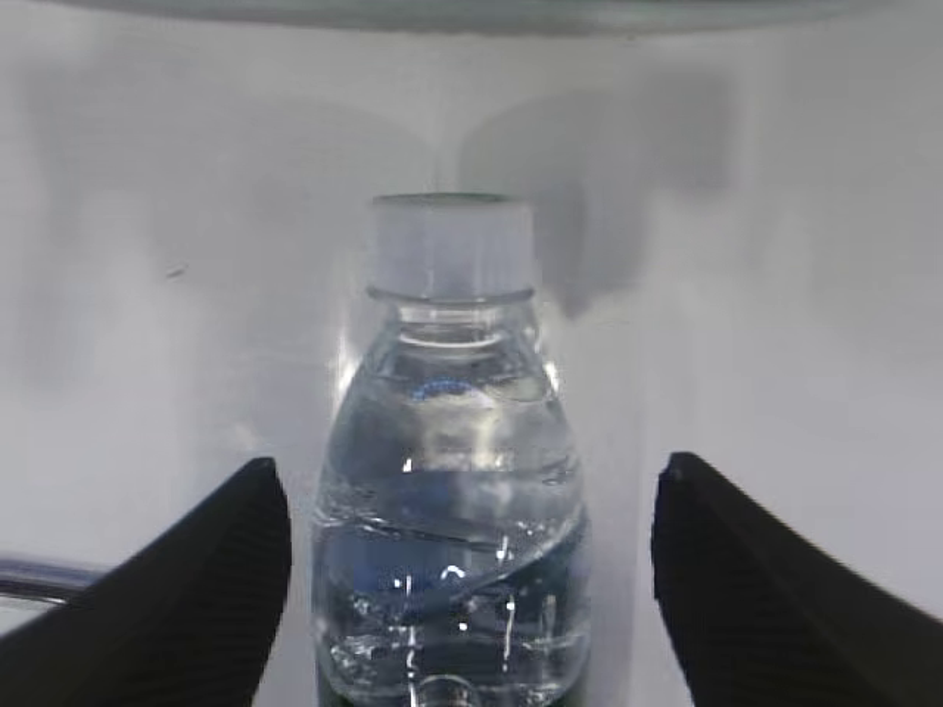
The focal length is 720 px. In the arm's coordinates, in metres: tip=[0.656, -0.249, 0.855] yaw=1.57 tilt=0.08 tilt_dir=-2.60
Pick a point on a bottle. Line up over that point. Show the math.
Bottle: pixel (450, 500)
Where the gripper would land: (469, 434)
Offset right in the picture ~ -0.004 m
Offset up in the picture ~ -0.012 m
Picture right, in the arm's axes = (cos(yaw), sin(yaw)) = (cos(1.57), sin(1.57)) = (0.001, 1.000)
Picture up, in the arm's axes = (-sin(yaw), cos(yaw)) = (-1.000, 0.001)
Move = offset right * picture right + offset up * picture up = -0.004 * (0.001, 1.000) + (-0.012) * (-1.000, 0.001) = (0.012, -0.004) m
Target = tip + move = (0.656, -0.249) + (0.012, -0.004) = (0.668, -0.253) m
Distance to move = sqrt(0.012**2 + (-0.004)**2) = 0.013 m
Lined up already (within 0.02 m)? 0.013 < 0.02, so yes
